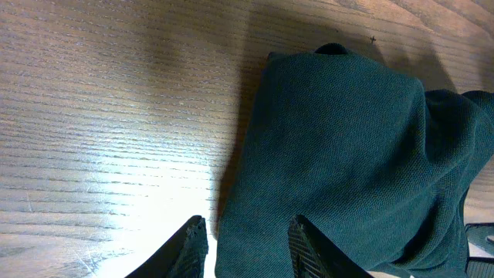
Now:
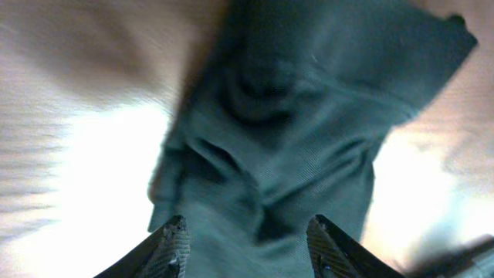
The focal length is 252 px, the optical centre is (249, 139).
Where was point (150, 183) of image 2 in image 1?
hidden
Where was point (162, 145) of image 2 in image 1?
hidden
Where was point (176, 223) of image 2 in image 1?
on the gripper
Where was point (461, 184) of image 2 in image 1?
out of view
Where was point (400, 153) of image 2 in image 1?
hidden
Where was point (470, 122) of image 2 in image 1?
out of view
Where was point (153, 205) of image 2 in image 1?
hidden
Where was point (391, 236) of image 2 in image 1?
out of view
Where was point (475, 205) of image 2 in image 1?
out of view
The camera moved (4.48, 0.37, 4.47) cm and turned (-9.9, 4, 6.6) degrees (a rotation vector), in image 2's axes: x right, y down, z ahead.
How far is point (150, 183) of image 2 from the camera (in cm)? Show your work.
Match in image 1: hidden, so can't triangulate
Estimated depth ≈ 15.7 cm
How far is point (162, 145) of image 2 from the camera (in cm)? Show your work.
Match in image 1: hidden, so can't triangulate
Estimated depth ≈ 15.2 cm
